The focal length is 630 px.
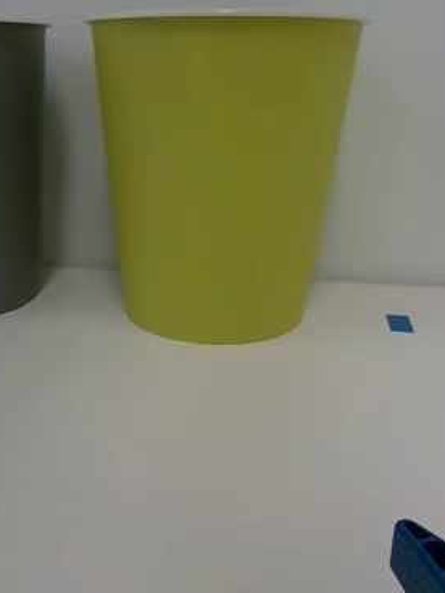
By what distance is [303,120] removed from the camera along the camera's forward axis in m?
0.440

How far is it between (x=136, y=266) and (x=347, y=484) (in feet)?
0.810

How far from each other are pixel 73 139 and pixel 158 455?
383mm

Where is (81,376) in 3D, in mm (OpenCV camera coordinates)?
(-99, 56, 436)

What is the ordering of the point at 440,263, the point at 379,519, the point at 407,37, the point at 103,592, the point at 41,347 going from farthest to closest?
1. the point at 440,263
2. the point at 407,37
3. the point at 41,347
4. the point at 379,519
5. the point at 103,592

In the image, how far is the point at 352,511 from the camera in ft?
1.033

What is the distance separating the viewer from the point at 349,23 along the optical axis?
431mm

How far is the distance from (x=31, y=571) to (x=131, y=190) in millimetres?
291

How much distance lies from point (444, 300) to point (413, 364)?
157 mm

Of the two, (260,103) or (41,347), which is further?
(41,347)

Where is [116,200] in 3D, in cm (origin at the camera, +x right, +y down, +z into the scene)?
(-8.3, -7.4, 50.0)

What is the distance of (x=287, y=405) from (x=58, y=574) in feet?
0.646

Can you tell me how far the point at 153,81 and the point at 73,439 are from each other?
23.5 centimetres

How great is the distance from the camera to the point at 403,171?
24.26 inches

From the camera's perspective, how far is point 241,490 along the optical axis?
0.326 metres

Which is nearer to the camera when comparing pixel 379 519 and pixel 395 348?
pixel 379 519

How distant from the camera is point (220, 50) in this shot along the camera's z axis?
406 mm

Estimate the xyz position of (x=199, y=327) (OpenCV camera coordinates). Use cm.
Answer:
(-1.9, 2.5, 49.1)

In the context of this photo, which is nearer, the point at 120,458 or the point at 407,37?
the point at 120,458

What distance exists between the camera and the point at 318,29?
16.33 inches

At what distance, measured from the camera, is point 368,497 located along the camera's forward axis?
327mm

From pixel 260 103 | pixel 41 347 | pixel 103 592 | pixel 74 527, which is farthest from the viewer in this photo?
pixel 41 347

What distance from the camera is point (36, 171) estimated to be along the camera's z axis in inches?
21.25
